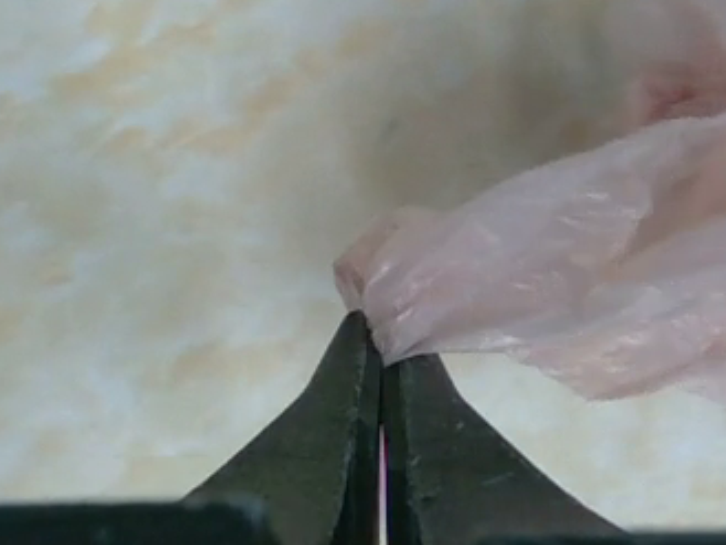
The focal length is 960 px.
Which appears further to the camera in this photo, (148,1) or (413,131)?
(413,131)

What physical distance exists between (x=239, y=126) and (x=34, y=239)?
0.071m

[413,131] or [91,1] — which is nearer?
[91,1]

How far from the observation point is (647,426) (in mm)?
349

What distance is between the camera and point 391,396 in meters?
0.113

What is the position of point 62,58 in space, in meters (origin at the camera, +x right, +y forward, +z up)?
(-0.090, 0.285, 0.065)

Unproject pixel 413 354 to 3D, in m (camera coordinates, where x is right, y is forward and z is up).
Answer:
(0.007, 0.128, -0.011)

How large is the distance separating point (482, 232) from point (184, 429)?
0.173 meters

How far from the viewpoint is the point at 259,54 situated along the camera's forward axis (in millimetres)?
305

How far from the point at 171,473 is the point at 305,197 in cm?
9.5

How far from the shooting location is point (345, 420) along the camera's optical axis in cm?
10.3

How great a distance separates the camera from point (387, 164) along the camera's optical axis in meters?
0.319

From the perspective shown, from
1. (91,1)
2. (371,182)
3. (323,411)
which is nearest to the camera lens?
(323,411)

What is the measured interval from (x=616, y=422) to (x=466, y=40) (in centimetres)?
14.7

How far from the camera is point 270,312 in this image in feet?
0.998

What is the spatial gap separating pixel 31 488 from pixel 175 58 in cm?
13.5

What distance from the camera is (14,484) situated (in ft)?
0.912

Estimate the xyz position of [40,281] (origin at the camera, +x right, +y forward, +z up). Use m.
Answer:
(-0.094, 0.282, -0.002)

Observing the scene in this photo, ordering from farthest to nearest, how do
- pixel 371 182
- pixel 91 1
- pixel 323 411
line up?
1. pixel 371 182
2. pixel 91 1
3. pixel 323 411

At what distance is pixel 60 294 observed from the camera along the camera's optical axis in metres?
0.283

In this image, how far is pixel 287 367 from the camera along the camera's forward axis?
0.305m

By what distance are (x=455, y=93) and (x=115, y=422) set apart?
155mm

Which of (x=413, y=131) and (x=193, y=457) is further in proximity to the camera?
(x=413, y=131)
